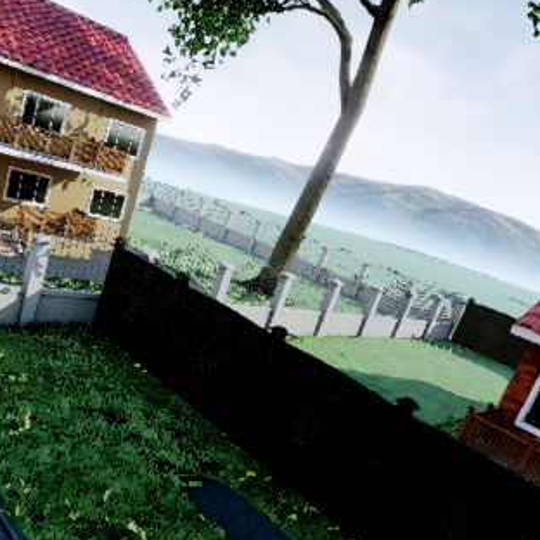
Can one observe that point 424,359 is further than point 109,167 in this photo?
Yes

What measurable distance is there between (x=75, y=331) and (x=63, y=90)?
12354mm

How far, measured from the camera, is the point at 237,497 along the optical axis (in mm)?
9376

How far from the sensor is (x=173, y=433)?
10.6 meters

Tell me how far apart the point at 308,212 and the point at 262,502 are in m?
20.0

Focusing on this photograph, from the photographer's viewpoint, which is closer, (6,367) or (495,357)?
(6,367)

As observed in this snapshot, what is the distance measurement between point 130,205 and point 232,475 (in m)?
18.9

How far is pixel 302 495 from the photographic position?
32.6ft

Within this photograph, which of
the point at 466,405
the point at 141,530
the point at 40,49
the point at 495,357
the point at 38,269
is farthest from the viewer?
the point at 495,357

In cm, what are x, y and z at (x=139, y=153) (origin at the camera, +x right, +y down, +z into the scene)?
(-624, -536, 2570)

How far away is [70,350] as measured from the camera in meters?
12.5

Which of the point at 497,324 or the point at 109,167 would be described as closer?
the point at 109,167

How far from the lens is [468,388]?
22674 mm

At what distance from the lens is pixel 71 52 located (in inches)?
908

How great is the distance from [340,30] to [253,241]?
1729 centimetres

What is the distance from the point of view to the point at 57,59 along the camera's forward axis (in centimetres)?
2179

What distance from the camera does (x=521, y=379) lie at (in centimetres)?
1408

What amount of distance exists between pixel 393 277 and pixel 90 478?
5554 cm

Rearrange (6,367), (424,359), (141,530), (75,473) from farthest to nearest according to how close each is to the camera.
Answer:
(424,359)
(6,367)
(75,473)
(141,530)

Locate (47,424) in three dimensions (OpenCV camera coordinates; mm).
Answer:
(-4028, 2802, 9256)

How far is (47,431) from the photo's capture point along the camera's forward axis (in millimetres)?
8971

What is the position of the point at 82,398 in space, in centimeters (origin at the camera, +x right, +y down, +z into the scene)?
(-377, 258, 1039)

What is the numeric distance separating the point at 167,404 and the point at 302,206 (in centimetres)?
1781
